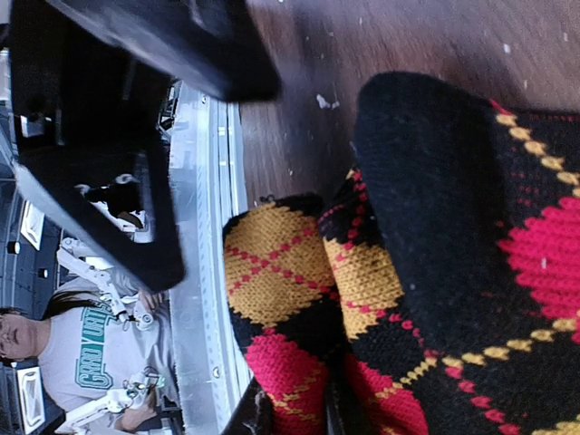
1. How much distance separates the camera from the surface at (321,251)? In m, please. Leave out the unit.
0.081
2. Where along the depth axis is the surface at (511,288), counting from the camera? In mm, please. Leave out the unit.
42
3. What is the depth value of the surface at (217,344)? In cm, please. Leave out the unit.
23.4
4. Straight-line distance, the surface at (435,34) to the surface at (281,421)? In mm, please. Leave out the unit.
107
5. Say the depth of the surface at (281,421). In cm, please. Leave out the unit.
6.5
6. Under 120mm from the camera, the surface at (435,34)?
yes
